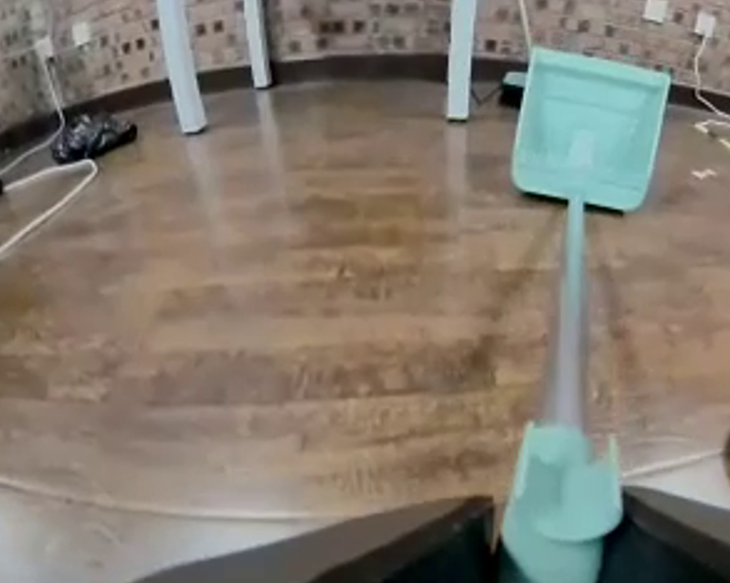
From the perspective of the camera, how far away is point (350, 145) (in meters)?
0.81

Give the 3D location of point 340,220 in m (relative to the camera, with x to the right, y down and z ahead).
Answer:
(-0.038, -0.103, 0.570)

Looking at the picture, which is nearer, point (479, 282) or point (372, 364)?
point (372, 364)

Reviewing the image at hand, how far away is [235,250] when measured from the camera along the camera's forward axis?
1.803ft

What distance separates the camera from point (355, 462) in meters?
0.29

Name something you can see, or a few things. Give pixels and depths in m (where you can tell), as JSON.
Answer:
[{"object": "teal grip", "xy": [564, 529]}, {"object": "pan", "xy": [591, 130], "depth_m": 0.534}]

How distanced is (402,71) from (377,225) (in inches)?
41.98

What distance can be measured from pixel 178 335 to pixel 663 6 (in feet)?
5.77

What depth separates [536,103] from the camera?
0.56 m

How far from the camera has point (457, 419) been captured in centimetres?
29.6

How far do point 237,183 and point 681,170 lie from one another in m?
0.93

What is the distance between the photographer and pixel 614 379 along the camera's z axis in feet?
0.94

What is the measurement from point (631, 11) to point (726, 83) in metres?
0.58

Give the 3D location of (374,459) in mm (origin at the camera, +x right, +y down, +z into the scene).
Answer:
(2, 130, 287)

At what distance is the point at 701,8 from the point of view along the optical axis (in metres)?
0.87

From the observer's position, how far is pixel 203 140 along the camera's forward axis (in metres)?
0.97

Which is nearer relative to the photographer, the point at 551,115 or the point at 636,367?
the point at 636,367

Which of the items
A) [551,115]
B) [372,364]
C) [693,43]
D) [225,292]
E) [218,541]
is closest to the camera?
[218,541]
